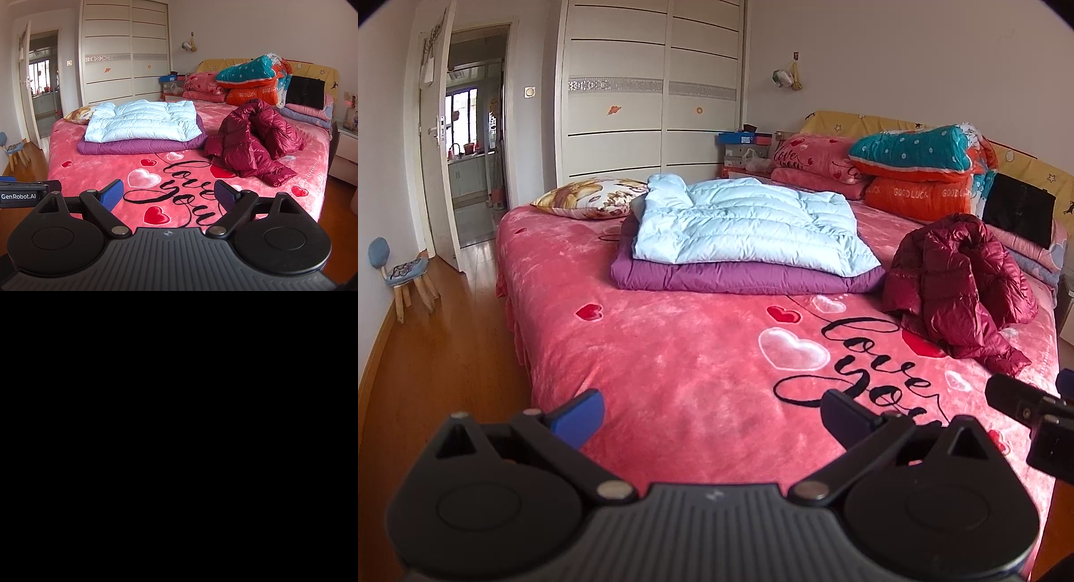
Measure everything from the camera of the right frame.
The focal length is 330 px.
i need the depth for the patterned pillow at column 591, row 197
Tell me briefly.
About 0.82 metres from the camera.
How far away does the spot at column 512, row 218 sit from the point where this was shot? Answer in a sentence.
I'd say 0.97 metres.
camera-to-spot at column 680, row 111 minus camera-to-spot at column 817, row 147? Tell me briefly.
0.66 metres farther.
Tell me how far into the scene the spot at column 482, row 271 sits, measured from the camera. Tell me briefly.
Approximately 1.67 metres.
